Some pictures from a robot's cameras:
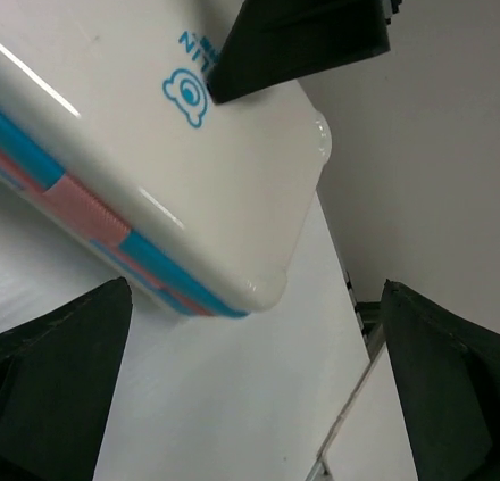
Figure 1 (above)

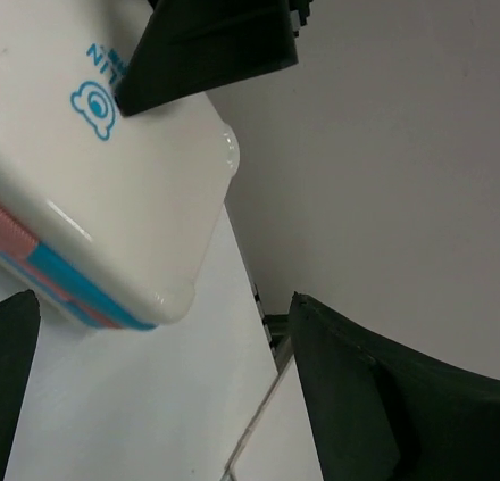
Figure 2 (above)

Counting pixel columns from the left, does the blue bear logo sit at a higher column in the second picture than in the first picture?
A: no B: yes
A
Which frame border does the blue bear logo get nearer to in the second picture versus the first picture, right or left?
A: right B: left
B
